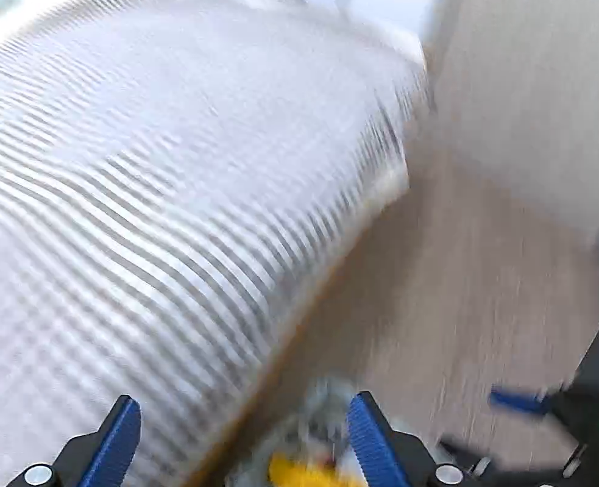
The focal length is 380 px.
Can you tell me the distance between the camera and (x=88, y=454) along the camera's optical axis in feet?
0.237

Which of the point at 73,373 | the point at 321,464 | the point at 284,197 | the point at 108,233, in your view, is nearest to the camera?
the point at 73,373

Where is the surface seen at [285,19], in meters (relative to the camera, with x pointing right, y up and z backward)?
(-0.009, 0.401, -0.583)

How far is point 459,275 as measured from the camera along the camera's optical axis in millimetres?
915

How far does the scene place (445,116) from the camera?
1.259 metres

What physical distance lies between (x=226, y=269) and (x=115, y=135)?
17.6cm

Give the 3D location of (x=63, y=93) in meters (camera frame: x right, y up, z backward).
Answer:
(-0.254, 0.183, -0.341)

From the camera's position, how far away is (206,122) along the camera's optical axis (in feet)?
1.017

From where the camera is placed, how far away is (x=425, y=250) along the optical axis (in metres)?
0.948

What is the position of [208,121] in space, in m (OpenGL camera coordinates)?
(-0.076, 0.109, -0.311)

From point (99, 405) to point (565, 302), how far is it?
121.7 cm

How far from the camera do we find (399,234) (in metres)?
0.967

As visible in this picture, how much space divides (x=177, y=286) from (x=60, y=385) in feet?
0.263

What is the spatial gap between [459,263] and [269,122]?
781 millimetres

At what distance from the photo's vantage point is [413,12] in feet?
3.453

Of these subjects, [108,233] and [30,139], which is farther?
[30,139]

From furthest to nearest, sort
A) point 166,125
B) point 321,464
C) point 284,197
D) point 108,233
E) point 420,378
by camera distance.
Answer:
point 420,378
point 321,464
point 166,125
point 284,197
point 108,233

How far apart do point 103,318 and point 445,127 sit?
1.376m

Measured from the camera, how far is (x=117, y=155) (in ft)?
0.867

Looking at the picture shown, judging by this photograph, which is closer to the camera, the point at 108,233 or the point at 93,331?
the point at 93,331

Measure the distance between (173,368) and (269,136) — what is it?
8.15 inches

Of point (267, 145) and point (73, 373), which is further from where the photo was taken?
point (267, 145)

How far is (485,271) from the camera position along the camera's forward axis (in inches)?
37.11
